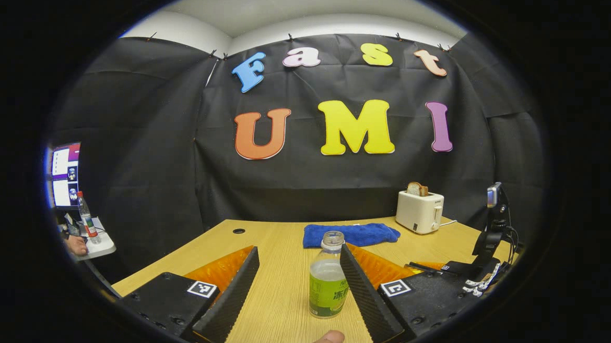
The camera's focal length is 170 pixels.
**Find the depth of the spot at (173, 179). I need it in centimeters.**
I'd estimate 58.9 cm.

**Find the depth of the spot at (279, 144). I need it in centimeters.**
I'd estimate 70.1 cm.

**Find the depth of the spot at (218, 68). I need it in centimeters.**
I'd estimate 75.4 cm.

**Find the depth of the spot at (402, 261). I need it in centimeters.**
I'd estimate 32.1 cm.

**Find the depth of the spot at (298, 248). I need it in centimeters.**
I'd estimate 45.9 cm.

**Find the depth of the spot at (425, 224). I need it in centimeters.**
I'd estimate 44.7 cm.

